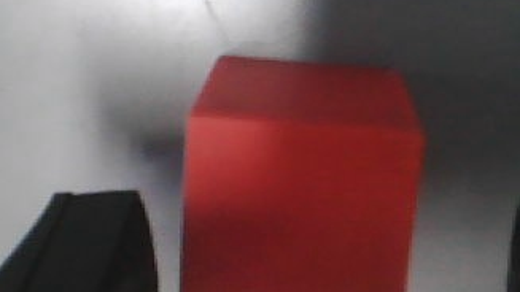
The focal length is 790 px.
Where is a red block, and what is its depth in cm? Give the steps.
Pixel: (302, 167)
Edge pixels: (184, 188), (415, 207)
Span in pixels = sqrt((415 - 184)^2 + (207 - 188)^2) = 232 px
Actual span ≈ 3.4 cm
Depth = focal length * actual span / span in pixels = 790 * 3.4 / 232 = 11.6 cm
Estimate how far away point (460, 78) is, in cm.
15.0
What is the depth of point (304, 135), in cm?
11.3
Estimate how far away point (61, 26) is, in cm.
15.1
